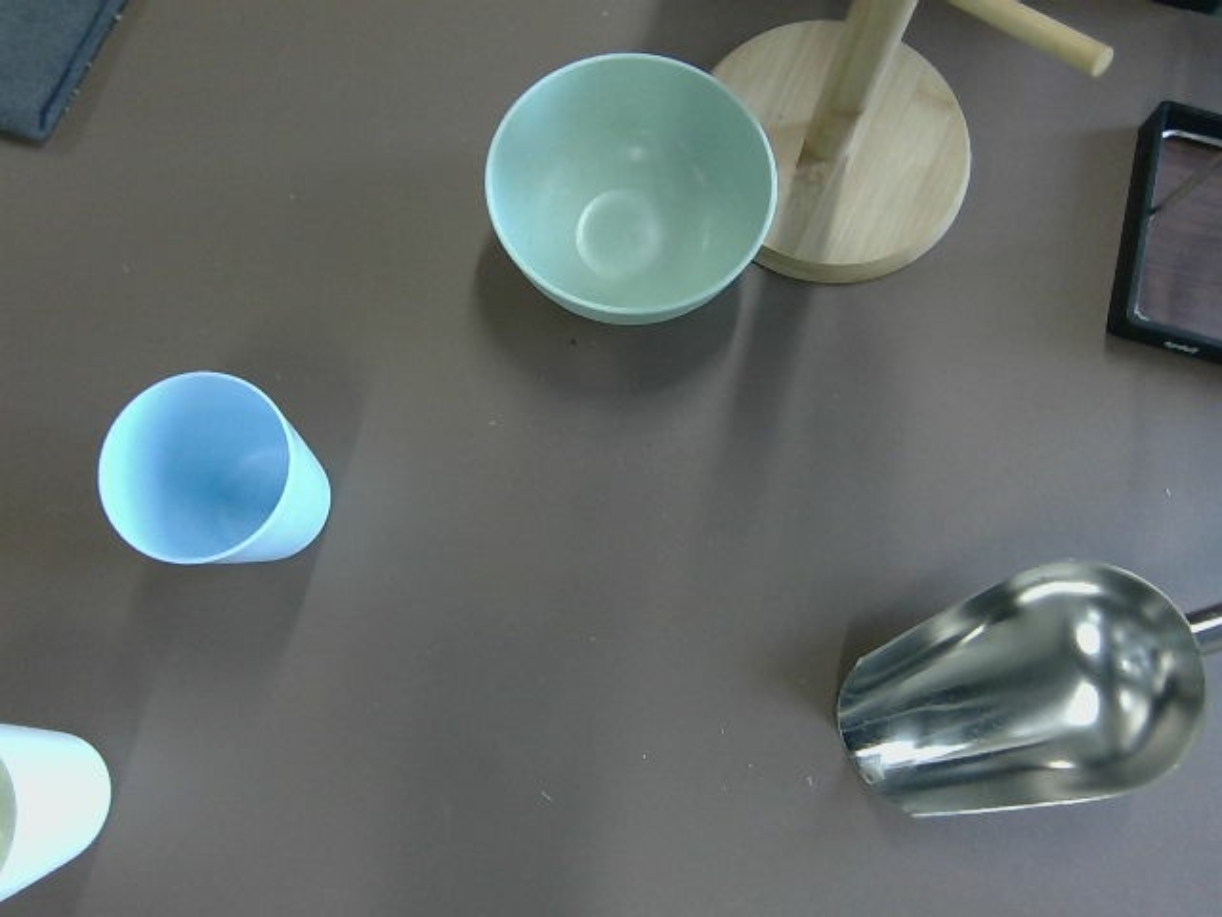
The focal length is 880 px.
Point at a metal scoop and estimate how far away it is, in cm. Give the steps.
Pixel: (1024, 688)
Edges: (1018, 574), (1044, 804)
Apparent size = sqrt((1044 - 1018)^2 + (804 - 574)^2) = 231 px
Real size: about 9.8 cm
Depth = focal length * real size / apparent size = 880 * 9.8 / 231 = 37.3 cm
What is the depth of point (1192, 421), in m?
0.440
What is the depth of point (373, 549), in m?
0.423
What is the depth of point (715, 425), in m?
0.438
